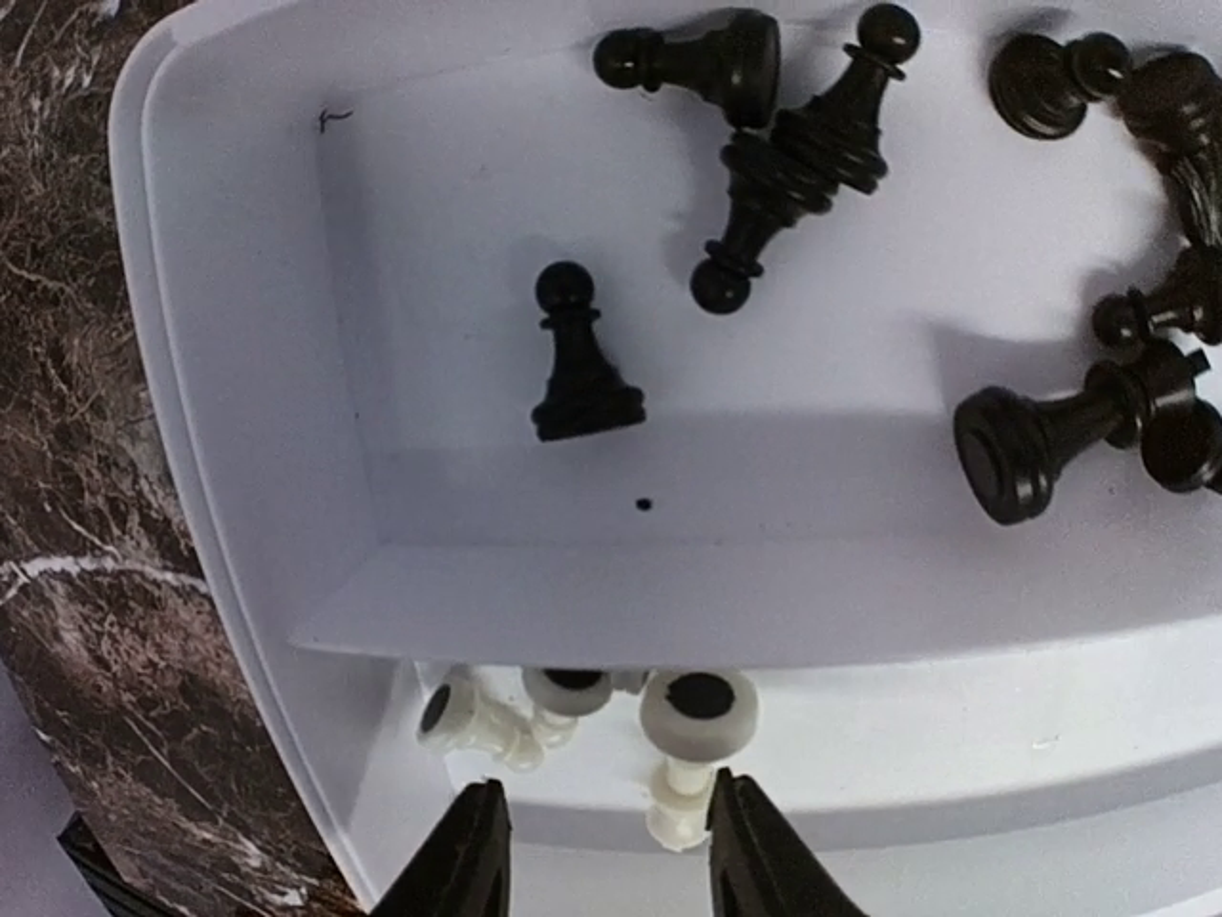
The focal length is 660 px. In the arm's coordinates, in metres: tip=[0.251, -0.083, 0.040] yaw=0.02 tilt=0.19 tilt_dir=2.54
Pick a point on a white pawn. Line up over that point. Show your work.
White pawn: at (461, 717)
Spot straight below the gripper: (629, 711)
Error right in the image ≈ -0.030 m
Error up in the image ≈ 0.002 m
Image right, in the arm's axes = (cos(yaw), sin(yaw)) = (cos(0.02), sin(0.02)) = (1.000, 0.020)
Image up, in the arm's axes = (-sin(yaw), cos(yaw)) = (-0.020, 1.000)
Move = error right * image right + error up * image up = -0.030 * (1.000, 0.020) + 0.002 * (-0.020, 1.000) = (-0.030, 0.001) m
Goal = tip + move = (0.251, -0.083) + (-0.030, 0.001) = (0.221, -0.082) m
Length of the move = sqrt((-0.030)^2 + 0.001^2) = 0.030 m
Lined up before moving (within 0.02 m)? 0.030 >= 0.02, so no
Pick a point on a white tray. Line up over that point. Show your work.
White tray: at (346, 344)
Spot straight below the gripper: (629, 711)
Error right in the image ≈ -0.047 m
Error up in the image ≈ 0.068 m
Image right, in the arm's axes = (cos(yaw), sin(yaw)) = (cos(0.02), sin(0.02)) = (1.000, 0.020)
Image up, in the arm's axes = (-sin(yaw), cos(yaw)) = (-0.020, 1.000)
Move = error right * image right + error up * image up = -0.047 * (1.000, 0.020) + 0.068 * (-0.020, 1.000) = (-0.048, 0.067) m
Goal = tip + move = (0.251, -0.083) + (-0.048, 0.067) = (0.203, -0.016) m
Length of the move = sqrt((-0.048)^2 + 0.067^2) = 0.082 m
Lined up before moving (within 0.02 m)? 0.082 >= 0.02, so no
